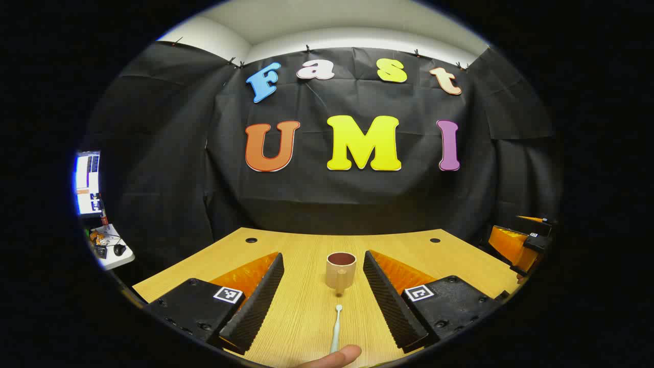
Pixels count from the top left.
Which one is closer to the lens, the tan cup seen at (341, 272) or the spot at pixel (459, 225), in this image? The tan cup seen at (341, 272)
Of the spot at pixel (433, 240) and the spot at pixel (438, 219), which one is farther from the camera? The spot at pixel (438, 219)
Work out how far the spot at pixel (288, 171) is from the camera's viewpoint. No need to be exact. 722mm
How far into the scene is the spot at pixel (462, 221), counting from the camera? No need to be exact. 663mm
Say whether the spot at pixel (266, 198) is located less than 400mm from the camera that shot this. No
